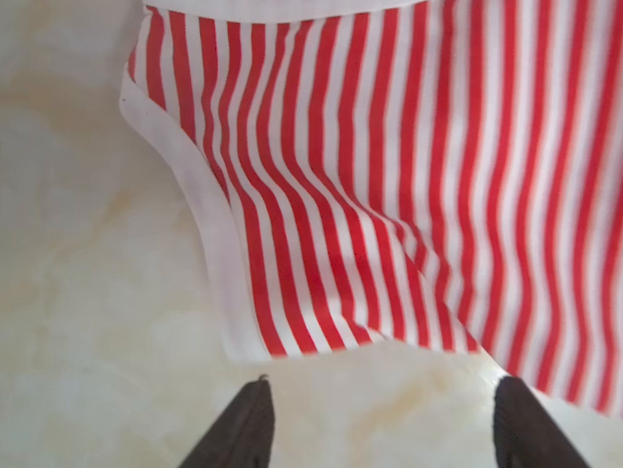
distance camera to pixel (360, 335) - 7 inches
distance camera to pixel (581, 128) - 5 inches
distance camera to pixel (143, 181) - 7 inches
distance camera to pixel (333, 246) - 6 inches
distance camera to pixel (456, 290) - 6 inches
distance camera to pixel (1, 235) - 7 inches
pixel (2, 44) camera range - 7 inches
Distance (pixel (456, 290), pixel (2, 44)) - 7 inches
